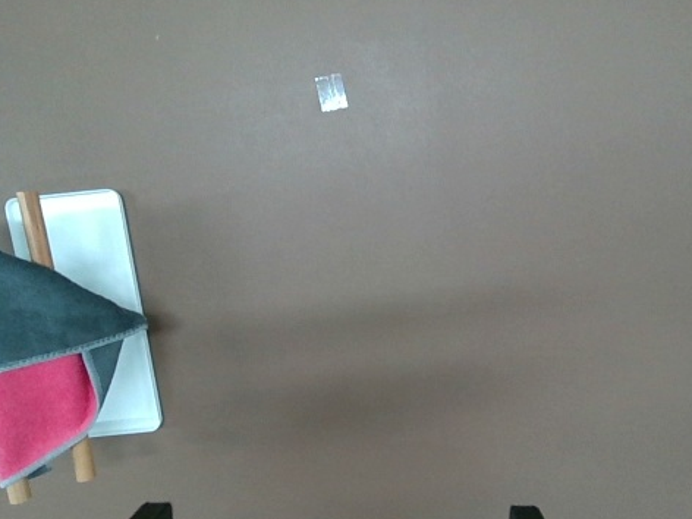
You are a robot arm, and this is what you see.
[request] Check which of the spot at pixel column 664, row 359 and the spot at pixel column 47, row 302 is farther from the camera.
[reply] spot at pixel column 664, row 359
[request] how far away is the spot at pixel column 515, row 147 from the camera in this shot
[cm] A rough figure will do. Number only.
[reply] 53
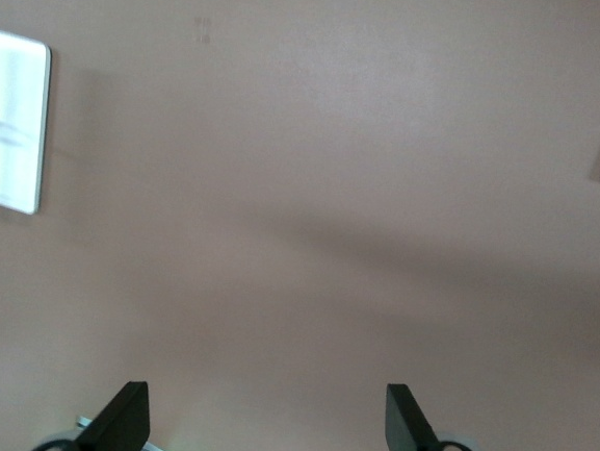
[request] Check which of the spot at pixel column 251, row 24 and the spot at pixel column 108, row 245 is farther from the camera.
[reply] spot at pixel column 108, row 245
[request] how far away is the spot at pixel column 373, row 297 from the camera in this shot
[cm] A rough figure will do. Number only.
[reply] 54
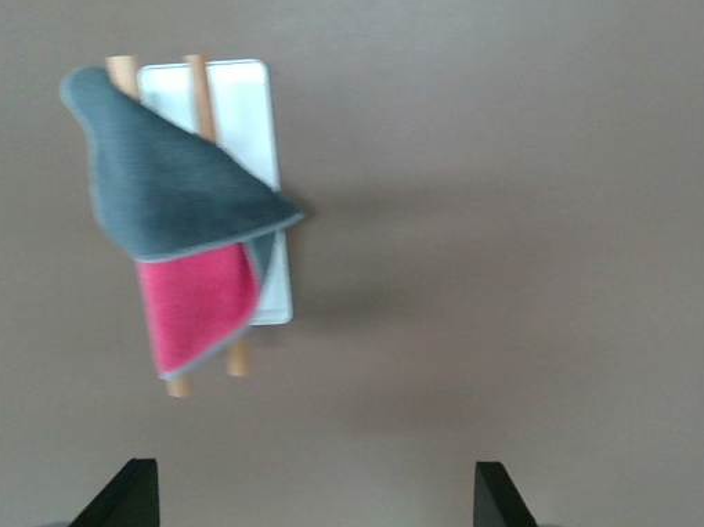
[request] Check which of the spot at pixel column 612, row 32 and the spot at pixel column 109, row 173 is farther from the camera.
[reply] spot at pixel column 612, row 32
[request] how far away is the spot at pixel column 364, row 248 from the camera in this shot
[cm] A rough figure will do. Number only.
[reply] 50
